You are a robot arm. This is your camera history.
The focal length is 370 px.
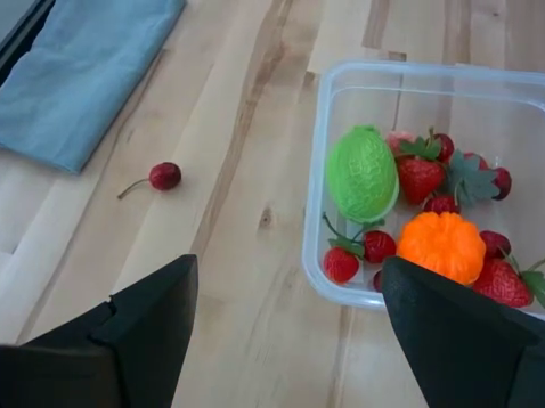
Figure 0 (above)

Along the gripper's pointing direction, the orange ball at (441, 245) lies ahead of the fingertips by 11.0 centimetres.
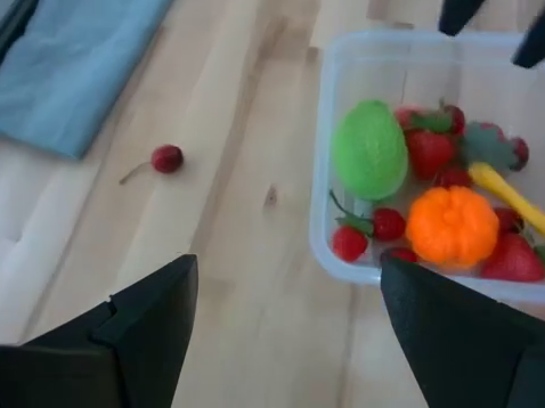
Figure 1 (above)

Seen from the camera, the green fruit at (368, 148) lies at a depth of 23.4 centimetres.
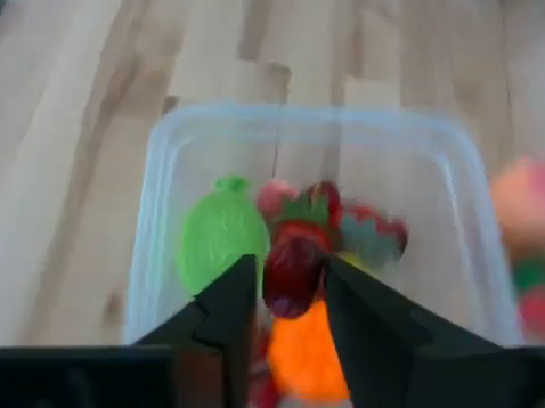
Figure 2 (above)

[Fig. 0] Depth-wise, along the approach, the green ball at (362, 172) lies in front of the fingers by 13.9 centimetres.
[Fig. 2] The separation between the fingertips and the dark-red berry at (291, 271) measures 0.8 centimetres.
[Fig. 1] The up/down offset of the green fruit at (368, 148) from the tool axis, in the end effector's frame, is 1.1 centimetres up.
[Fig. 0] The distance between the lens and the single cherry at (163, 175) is 28.8 centimetres.
